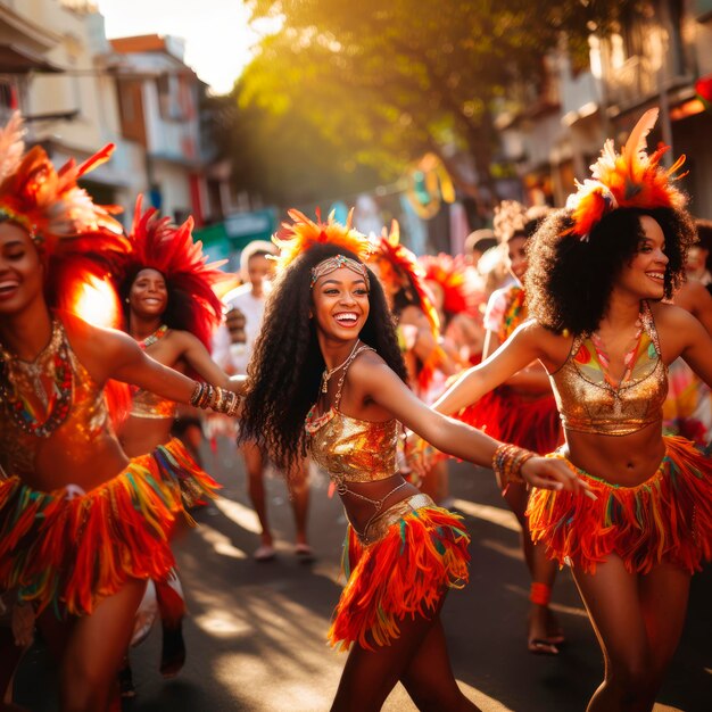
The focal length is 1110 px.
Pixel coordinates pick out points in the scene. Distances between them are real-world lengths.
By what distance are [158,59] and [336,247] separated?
3621 cm

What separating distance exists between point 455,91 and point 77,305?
1990 centimetres

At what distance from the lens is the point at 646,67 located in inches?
878

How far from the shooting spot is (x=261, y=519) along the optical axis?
8445 millimetres

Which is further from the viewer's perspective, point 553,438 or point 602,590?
point 553,438

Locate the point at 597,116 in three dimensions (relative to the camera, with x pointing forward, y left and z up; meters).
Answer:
(25.31, -5.49, 5.44)

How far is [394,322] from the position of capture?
4.36m

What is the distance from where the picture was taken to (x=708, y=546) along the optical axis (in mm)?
4125

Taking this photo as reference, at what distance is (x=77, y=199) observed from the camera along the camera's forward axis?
3.96 meters

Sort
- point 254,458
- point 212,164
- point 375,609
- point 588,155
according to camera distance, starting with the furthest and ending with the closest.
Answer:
1. point 212,164
2. point 588,155
3. point 254,458
4. point 375,609

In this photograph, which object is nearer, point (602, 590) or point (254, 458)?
point (602, 590)

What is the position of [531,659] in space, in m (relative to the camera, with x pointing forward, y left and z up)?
(5.61, -0.89, -1.53)

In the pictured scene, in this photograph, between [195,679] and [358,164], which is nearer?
[195,679]

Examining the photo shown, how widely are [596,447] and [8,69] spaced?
619 inches

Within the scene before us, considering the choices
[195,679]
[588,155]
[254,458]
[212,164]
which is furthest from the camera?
[212,164]

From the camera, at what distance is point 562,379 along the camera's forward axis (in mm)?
4281

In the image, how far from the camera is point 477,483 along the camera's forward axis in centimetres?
1106

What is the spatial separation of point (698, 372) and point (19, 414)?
8.30 ft

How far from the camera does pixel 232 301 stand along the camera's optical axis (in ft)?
32.0

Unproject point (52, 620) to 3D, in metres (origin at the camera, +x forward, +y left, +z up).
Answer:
(3.98, 1.08, -0.95)

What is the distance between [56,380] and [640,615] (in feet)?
7.24

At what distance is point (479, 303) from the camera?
10.2 meters

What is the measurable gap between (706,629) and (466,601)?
1.56m
